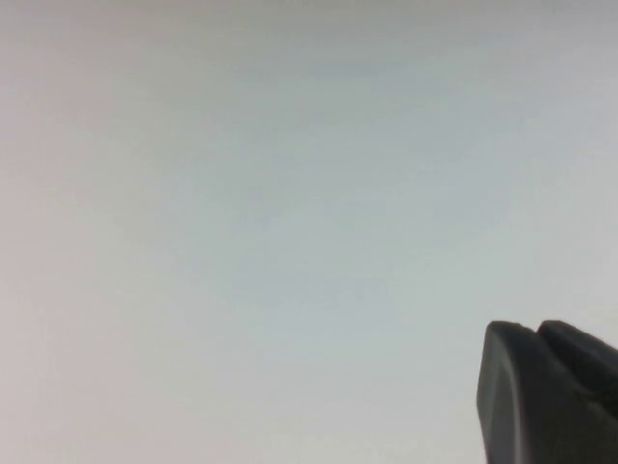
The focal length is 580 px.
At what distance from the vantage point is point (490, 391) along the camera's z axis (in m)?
0.109

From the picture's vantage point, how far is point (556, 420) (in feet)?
0.233

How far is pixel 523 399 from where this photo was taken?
7.9cm

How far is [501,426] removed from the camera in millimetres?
100

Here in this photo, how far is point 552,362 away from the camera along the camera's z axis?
0.089 meters

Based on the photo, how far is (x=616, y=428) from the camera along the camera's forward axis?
69 millimetres

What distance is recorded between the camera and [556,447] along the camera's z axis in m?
0.063
